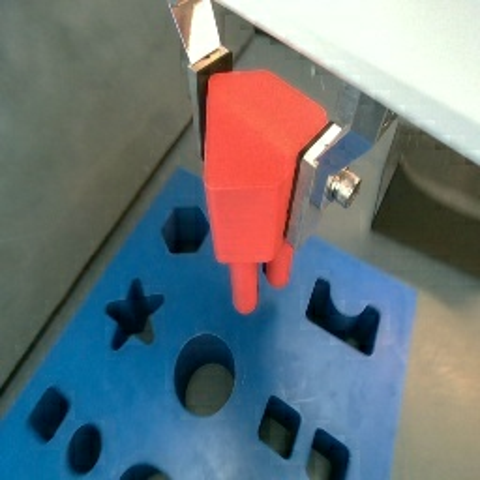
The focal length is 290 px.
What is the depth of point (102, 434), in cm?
18.5
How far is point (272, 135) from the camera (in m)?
0.116
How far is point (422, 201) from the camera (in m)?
0.263
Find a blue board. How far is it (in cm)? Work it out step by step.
Location: (323, 357)
Endpoints: (70, 325), (411, 325)
Span in the image = 411 - 70 = 341 px
Actual span ≈ 25.2 cm
Distance = focal length · actual span / span in the image = 290 · 25.2 / 341 = 21.4 cm
